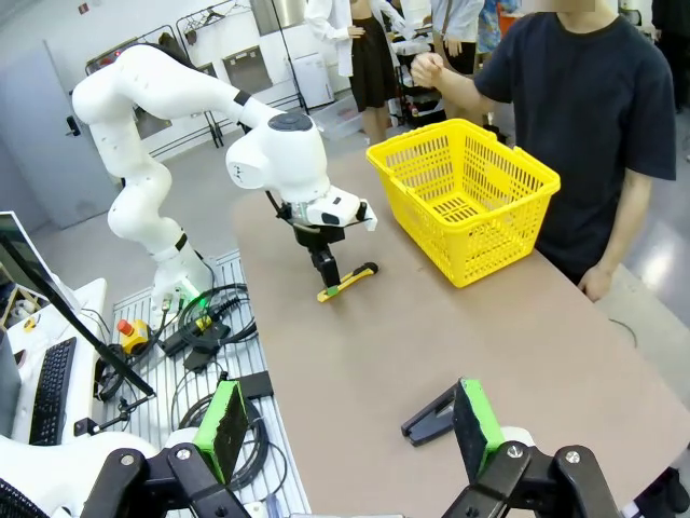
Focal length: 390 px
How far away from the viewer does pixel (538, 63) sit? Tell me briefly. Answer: Its depth is about 67.4 centimeters.
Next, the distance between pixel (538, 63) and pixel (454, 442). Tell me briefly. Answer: Best guess: 74.6 centimeters.
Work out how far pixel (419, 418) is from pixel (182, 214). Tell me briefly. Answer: Close to 300.5 centimeters.
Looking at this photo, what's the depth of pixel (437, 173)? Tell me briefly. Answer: It's about 90.6 centimeters away.
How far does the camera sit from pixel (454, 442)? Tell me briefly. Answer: Its depth is about 52.5 centimeters.
